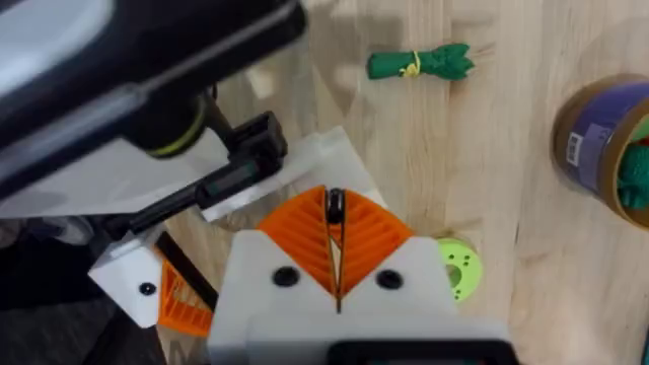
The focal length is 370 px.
Operator: how about the bucket near (x=594, y=142), is it farther than 0.2 metres from the camera
(yes/no)
Robot: Yes
Operator: what depth is the vegetable near (x=421, y=62) at
Robot: 0.348 metres
Operator: Work out how far pixel (x=539, y=41) is from the camera's viewpoint.
Robot: 0.370 metres
